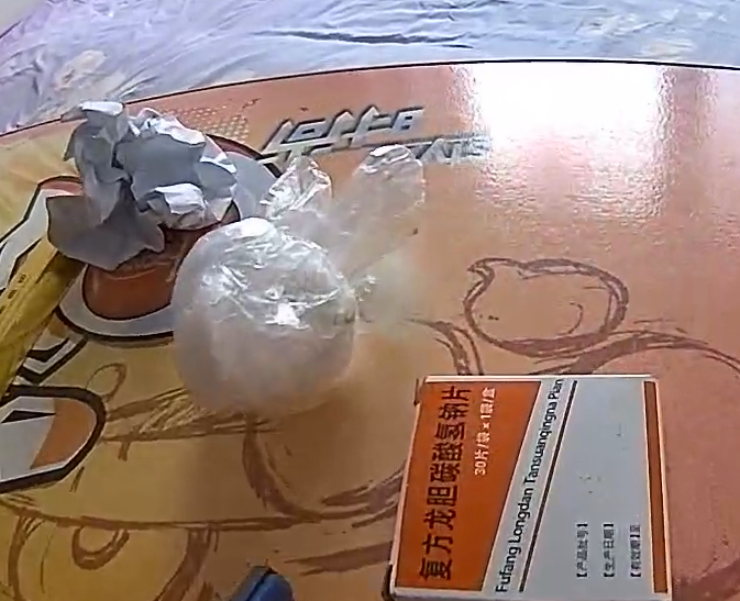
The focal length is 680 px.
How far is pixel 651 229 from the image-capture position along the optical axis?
7.01 inches

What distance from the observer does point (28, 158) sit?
0.330m

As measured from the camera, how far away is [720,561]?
112 millimetres

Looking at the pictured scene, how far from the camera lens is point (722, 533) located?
0.116m

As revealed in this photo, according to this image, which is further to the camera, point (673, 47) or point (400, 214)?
point (673, 47)

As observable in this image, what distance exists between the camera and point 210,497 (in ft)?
0.516

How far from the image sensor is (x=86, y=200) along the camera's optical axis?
0.204 m

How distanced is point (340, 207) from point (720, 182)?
0.115m

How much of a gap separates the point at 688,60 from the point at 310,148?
603 mm

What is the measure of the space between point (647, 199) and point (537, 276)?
45 millimetres

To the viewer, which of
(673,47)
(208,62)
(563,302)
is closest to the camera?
(563,302)

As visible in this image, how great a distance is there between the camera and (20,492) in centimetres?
17.6

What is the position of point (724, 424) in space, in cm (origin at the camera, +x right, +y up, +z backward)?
(7.7, -2.7, -13.2)

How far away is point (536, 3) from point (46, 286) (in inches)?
30.36

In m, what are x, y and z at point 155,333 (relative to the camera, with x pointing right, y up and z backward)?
(-0.067, -0.008, -0.203)

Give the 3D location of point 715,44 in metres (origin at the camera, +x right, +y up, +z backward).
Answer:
(0.385, 0.319, -0.688)

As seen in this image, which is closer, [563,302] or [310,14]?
[563,302]

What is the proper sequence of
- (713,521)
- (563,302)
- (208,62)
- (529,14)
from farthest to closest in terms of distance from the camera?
(208,62) → (529,14) → (563,302) → (713,521)

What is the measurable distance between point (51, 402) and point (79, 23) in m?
1.255

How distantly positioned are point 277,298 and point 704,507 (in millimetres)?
98

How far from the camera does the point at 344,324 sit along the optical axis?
0.149 metres

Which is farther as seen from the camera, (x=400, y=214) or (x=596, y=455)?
(x=400, y=214)

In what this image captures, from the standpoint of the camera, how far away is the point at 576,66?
248 millimetres
